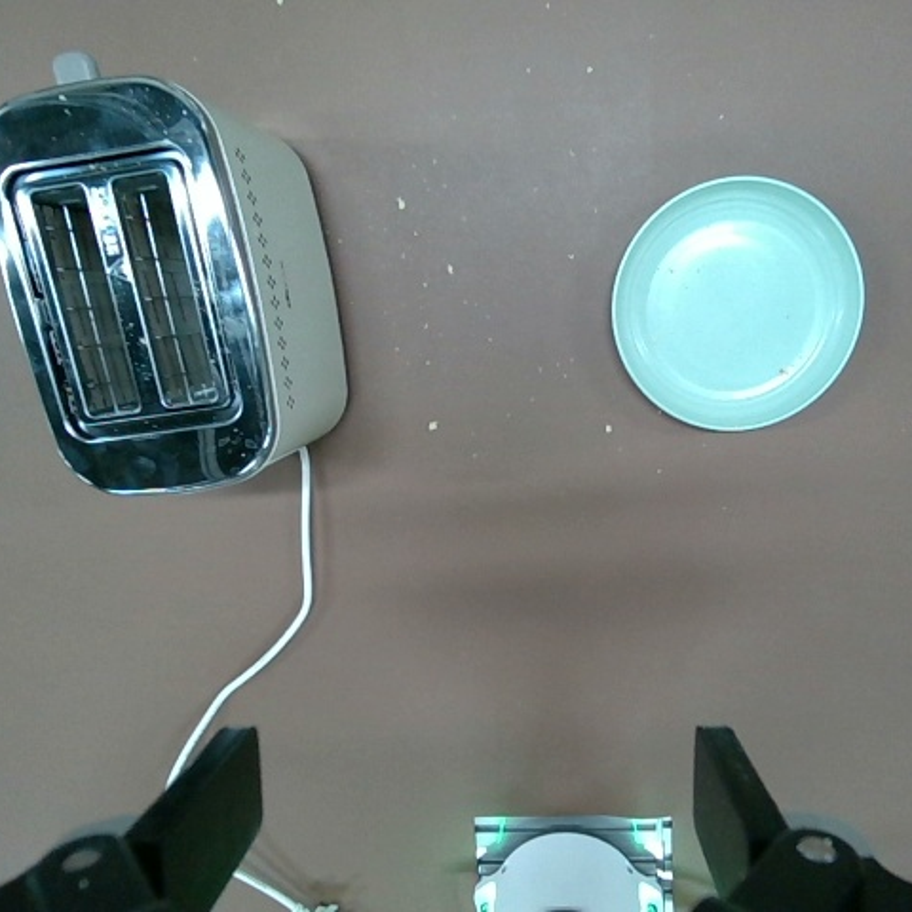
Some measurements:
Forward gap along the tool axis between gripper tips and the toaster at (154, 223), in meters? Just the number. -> 0.311
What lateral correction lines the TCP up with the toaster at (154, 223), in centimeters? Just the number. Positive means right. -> -22.3
